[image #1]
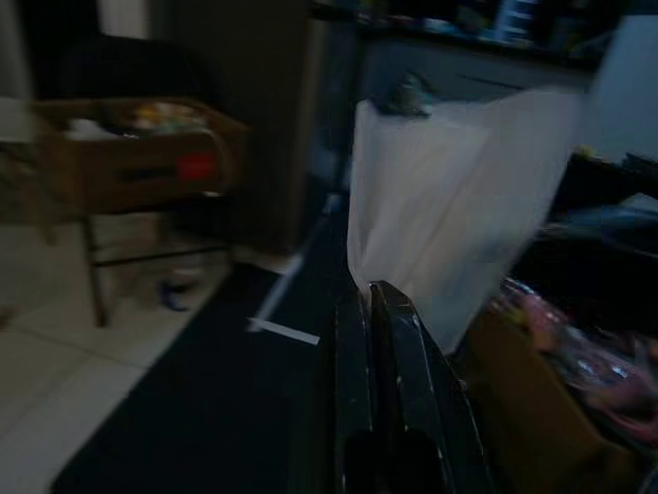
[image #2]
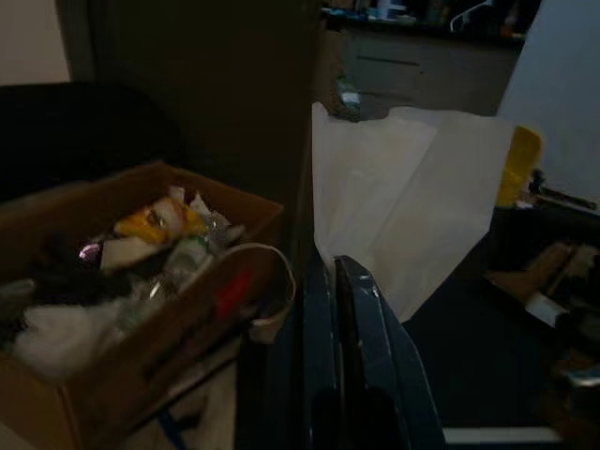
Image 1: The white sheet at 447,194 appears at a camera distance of 0.114 meters.
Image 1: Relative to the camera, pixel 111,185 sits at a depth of 0.898 meters.
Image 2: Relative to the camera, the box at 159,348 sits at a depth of 0.453 meters.
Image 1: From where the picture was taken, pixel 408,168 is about 0.120 meters away.
